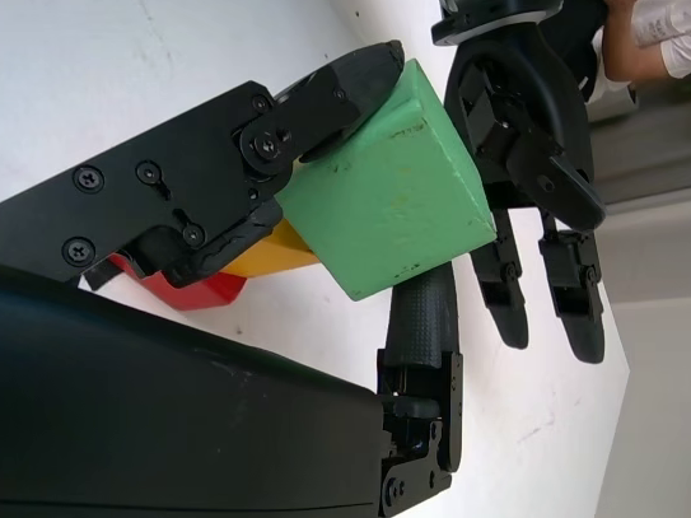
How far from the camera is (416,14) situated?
45.0 cm

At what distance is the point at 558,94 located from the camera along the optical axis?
233mm

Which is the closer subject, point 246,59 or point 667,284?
point 246,59

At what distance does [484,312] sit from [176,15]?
380 mm

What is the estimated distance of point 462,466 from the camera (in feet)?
1.448

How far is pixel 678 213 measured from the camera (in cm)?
135.5

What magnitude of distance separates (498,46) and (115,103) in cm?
18.6

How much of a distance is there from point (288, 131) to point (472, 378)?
42.6 centimetres

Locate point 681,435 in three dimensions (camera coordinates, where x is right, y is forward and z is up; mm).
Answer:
(512, 755, -270)

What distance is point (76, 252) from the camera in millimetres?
70

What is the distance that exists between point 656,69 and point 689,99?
1.845ft

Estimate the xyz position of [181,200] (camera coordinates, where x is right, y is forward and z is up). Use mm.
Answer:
(-27, 81, 9)

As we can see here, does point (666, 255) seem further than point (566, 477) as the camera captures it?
Yes

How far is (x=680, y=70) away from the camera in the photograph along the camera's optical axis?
1.178 meters

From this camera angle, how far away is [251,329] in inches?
11.39

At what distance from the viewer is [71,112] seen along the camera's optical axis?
8.83 inches
